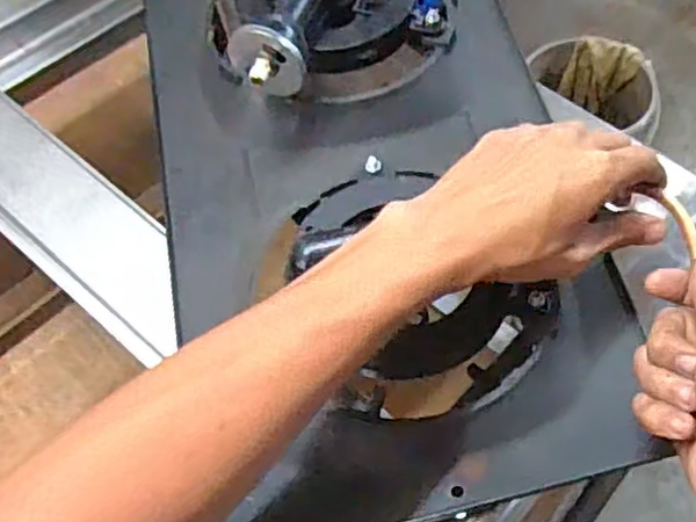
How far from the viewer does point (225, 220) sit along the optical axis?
535 millimetres

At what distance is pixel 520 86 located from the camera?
598 millimetres

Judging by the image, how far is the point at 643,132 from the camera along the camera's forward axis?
1.550m

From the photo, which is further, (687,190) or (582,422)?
(687,190)

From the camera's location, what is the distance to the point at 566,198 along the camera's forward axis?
1.152 ft

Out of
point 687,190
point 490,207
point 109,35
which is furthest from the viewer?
point 109,35

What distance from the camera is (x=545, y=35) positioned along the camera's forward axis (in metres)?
2.058

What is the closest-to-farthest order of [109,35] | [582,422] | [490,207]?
[490,207] < [582,422] < [109,35]

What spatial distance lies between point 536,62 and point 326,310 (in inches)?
57.21

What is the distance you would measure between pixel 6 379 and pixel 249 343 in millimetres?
627

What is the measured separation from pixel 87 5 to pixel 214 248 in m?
0.348

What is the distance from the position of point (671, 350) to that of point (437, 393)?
156 millimetres

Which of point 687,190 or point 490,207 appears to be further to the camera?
point 687,190

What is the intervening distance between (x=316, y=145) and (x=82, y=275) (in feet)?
0.608

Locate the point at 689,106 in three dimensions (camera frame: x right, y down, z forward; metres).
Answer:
(0.904, -0.412, 1.833)

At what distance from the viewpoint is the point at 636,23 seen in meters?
1.964

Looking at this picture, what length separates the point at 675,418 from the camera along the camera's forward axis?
1.078ft

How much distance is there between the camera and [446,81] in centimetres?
56.7

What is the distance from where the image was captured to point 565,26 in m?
2.086

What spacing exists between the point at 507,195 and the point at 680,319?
117 millimetres

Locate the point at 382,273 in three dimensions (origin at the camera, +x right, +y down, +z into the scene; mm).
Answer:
(17, 6, 326)

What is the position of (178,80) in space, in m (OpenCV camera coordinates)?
(-0.126, -0.138, 0.623)
